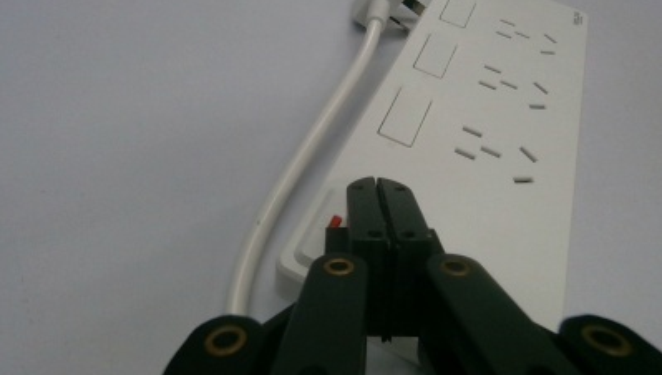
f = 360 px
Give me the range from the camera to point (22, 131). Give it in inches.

Approximately 5.7 in.

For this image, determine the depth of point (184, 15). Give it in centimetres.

Approximately 19.5 cm.

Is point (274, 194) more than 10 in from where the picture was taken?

No.

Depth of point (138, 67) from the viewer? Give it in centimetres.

Approximately 17.0 cm.

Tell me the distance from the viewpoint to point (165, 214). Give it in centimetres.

Approximately 13.2 cm.

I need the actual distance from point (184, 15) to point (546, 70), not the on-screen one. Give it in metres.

Approximately 0.187 m.

